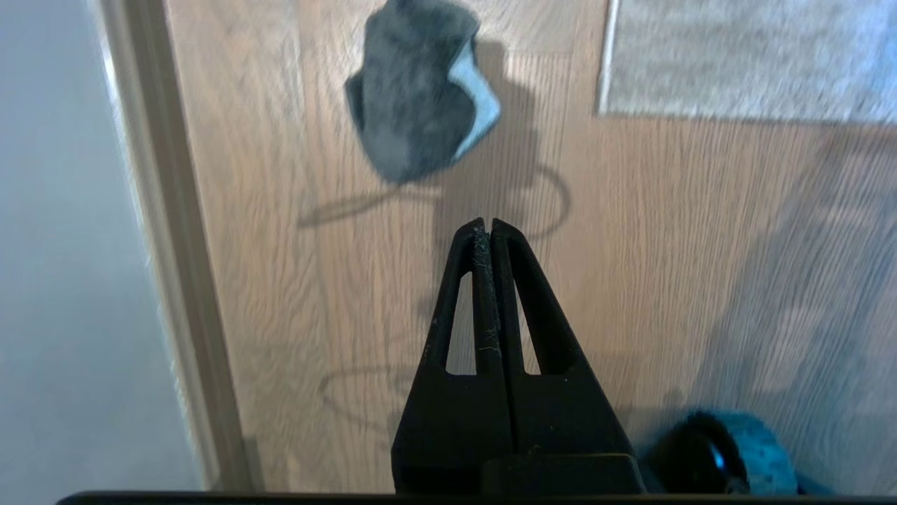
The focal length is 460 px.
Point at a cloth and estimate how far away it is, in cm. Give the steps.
Pixel: (420, 92)
Edges: (348, 103), (479, 71)
Span in the image = sqrt((479 - 348)^2 + (103 - 71)^2) = 135 px
Real span: about 12.6 cm
Distance = focal length * real span / span in the image = 460 * 12.6 / 135 = 42.9 cm
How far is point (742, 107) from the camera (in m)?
0.44
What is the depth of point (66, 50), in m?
0.32
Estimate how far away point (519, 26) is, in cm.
41.9
